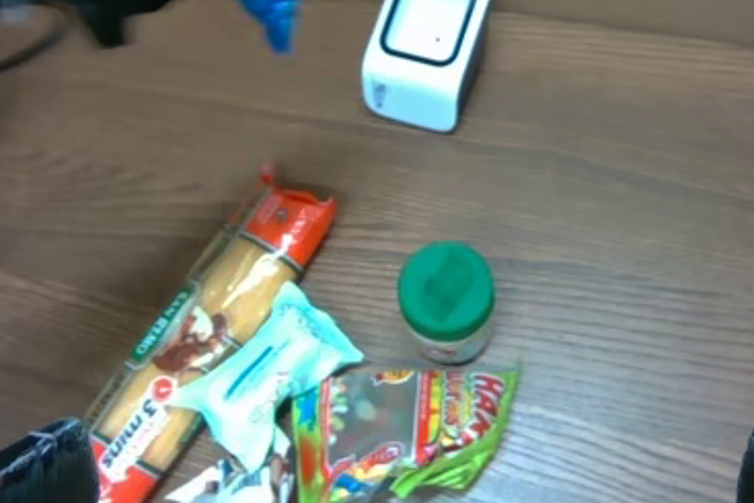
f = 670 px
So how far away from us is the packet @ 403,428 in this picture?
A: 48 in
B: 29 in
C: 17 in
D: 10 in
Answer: C
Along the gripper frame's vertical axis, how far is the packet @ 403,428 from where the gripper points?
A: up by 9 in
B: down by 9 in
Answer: B
